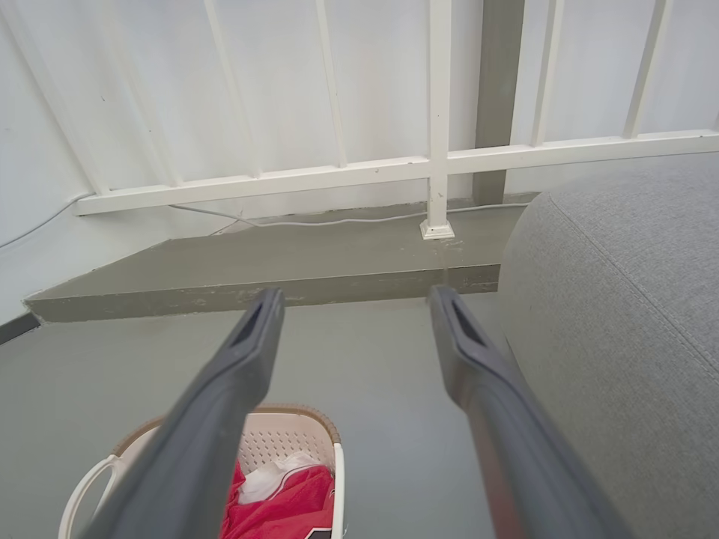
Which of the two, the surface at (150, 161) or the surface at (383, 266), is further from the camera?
The surface at (150, 161)

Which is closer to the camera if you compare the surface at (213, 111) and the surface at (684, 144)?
The surface at (684, 144)

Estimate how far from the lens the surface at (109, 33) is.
Around 64.9 cm

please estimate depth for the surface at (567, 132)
Around 86.4 cm

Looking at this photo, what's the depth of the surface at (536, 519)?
Around 5.3 cm

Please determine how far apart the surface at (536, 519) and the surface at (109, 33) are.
Around 91.2 cm

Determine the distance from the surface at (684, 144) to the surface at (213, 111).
Around 106.3 cm

